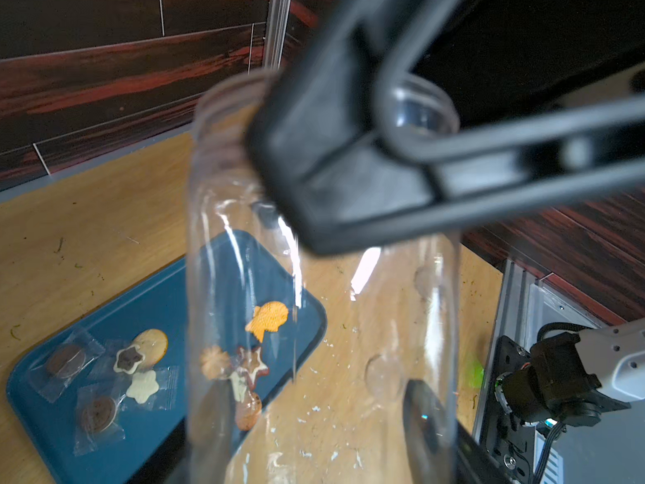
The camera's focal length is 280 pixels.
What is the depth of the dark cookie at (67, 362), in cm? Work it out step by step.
True size ≈ 3.4 cm
Opposite edges: (55, 351), (77, 372)
Apparent size = √((77 - 55)² + (372 - 351)²) = 30 px
Distance from the camera = focal length · true size / apparent size = 280 · 3.4 / 30 = 31.7 cm
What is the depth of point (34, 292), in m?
0.335
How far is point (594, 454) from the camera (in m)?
0.415
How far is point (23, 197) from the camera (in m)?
0.399
